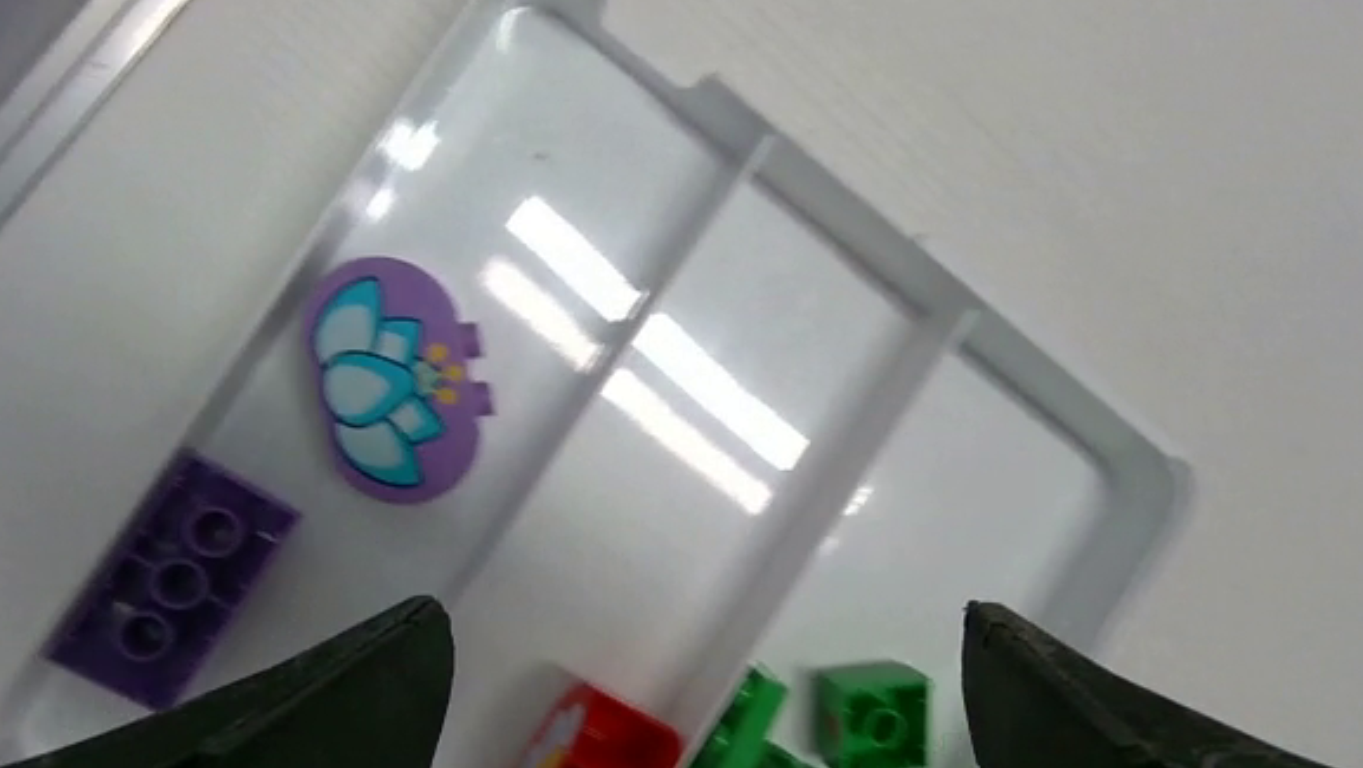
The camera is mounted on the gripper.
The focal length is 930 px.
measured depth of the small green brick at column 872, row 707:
302mm
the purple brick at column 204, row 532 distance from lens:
239mm
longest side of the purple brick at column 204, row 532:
63mm
